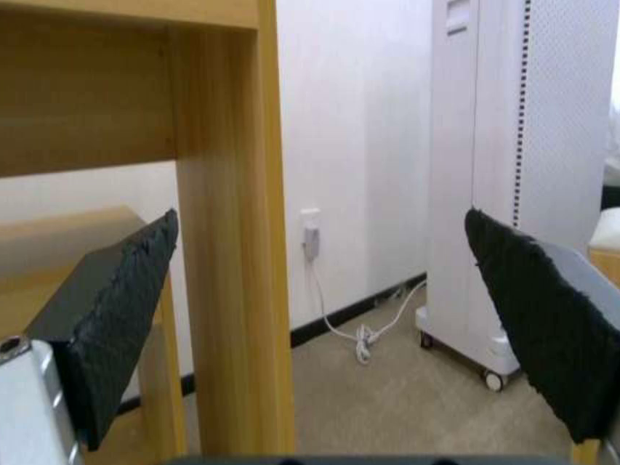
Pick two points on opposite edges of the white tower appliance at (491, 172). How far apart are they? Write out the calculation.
Actual span: about 59.7 cm
Edges: (429, 169), (602, 178)
Span in the image = sqrt((602 - 429)^2 + (178 - 169)^2) = 173 px
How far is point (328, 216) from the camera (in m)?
1.42
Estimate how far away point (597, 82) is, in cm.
108.3
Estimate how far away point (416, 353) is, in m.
1.26
